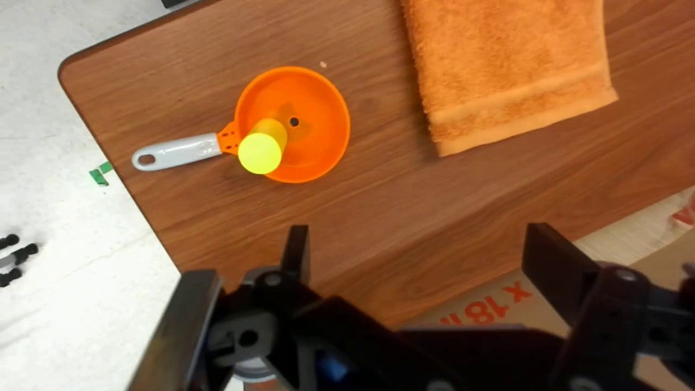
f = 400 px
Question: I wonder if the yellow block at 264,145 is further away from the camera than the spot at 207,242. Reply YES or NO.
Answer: NO

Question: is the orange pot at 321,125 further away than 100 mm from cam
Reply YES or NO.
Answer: YES

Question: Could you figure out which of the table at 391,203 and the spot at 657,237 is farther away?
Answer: The spot at 657,237

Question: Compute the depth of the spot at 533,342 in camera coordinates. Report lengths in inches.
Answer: Roughly 3.6 in

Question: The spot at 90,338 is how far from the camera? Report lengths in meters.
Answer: Roughly 1.113 m

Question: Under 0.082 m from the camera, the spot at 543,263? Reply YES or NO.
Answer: NO

